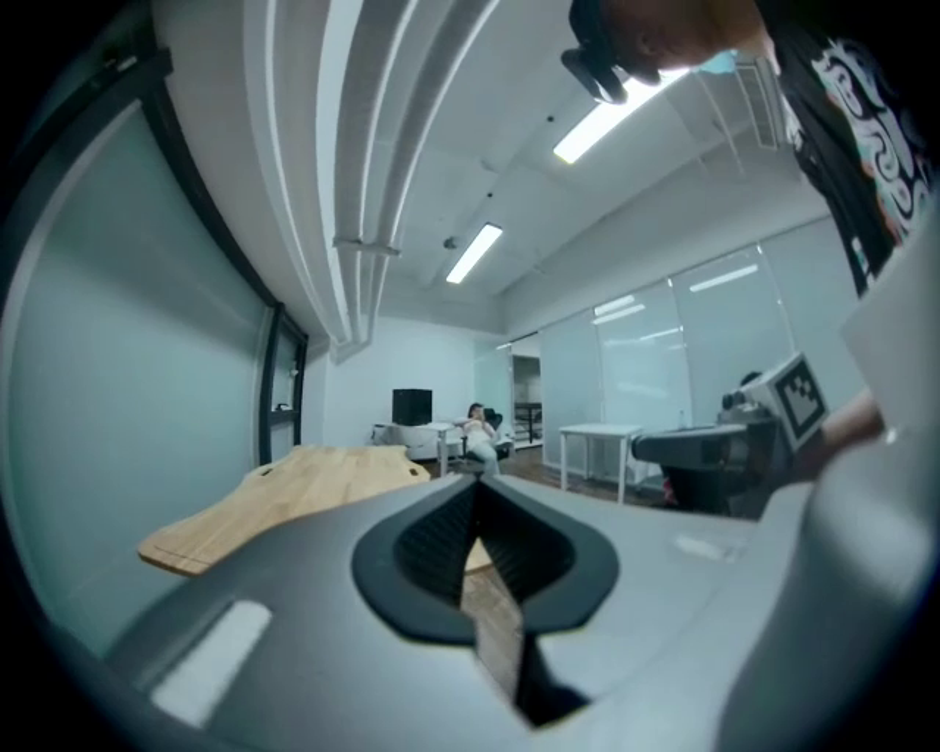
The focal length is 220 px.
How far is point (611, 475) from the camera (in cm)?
254.5
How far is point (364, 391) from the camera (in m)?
3.43
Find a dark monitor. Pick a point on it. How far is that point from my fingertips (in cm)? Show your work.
Where the fingertips would meet: pixel (487, 470), depth: about 11.0 cm
Dark monitor: pixel (409, 403), depth: about 286.2 cm
Forward = object depth - fingertip depth = 286.2 - 11.0 = 275.2 cm
Right of the fingertips: about -85.3 cm
Down from the fingertips: about 41.0 cm
Straight-line distance = sqrt(forward^2 + right^2 + down^2) = sqrt(275.2^2 + (-85.3)^2 + 41.0^2) = 291.0 cm
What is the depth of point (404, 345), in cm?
387.3
